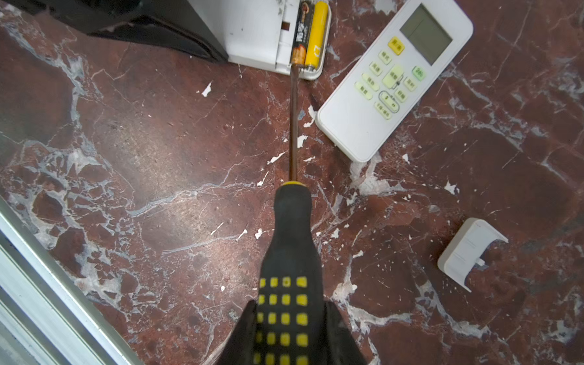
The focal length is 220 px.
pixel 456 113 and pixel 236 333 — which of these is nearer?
pixel 236 333

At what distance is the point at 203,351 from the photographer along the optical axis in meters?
0.20

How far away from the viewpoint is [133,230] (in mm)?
181

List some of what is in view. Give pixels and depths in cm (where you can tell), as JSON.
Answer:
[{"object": "tabletop", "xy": [153, 158], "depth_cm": 17.7}, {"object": "screwdriver", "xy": [292, 245]}]

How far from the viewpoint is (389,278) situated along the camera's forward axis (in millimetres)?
204

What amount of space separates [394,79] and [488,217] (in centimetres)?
15.0

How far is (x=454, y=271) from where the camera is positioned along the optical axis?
20.0 cm

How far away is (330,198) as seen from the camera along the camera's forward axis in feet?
0.63

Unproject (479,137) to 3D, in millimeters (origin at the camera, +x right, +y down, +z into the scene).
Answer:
(166, -37, 199)

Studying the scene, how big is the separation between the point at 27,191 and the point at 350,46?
0.28 metres

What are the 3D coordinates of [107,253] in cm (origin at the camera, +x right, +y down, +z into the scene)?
(-15.5, 5.6, 18.1)

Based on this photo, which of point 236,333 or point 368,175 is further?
point 368,175

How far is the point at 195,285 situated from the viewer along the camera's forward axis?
0.621ft

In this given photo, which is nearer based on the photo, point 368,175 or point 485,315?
point 368,175

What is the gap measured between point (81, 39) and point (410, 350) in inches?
14.85

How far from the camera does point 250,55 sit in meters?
0.16

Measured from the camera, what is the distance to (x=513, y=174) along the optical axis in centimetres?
20.5

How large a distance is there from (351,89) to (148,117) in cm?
16.1
